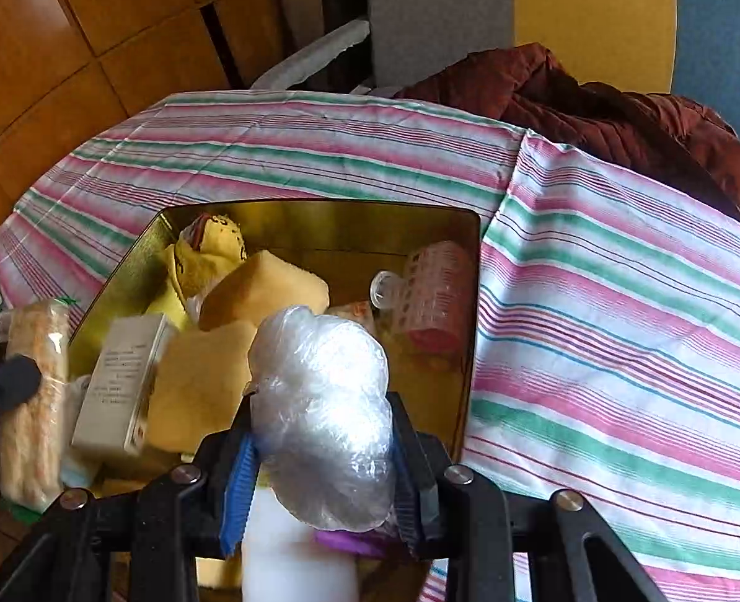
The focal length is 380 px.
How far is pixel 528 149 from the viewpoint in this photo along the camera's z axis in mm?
350

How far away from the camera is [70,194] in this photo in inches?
19.48

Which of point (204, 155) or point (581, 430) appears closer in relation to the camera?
point (581, 430)

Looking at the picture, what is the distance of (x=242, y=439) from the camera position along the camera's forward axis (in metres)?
0.090

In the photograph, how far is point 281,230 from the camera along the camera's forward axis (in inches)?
11.52

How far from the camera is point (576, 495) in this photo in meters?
0.072

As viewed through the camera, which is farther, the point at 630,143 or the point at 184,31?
the point at 184,31

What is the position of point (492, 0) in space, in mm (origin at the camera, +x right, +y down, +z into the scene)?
(299, -657, 618)

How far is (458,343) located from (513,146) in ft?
0.841

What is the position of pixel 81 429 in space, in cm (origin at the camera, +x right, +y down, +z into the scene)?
(-17.2, 8.0, 17.2)

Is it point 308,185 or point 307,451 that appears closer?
point 307,451

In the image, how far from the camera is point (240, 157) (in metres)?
0.422

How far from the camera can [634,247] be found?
0.264 m

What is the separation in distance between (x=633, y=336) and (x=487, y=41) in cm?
78.2

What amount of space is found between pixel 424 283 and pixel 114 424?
202 mm

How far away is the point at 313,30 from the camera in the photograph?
3.736 ft

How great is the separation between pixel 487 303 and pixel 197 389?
19.4 centimetres

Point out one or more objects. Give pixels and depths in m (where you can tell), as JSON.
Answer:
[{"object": "white block", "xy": [295, 579], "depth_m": 0.144}, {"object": "dark red jacket", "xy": [607, 110], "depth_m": 0.388}, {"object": "white carton", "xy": [121, 382], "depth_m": 0.190}, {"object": "gold tin box", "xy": [329, 221], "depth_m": 0.276}, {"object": "striped tablecloth", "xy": [639, 338], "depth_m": 0.220}, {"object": "crumpled clear plastic bag", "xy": [322, 413]}]
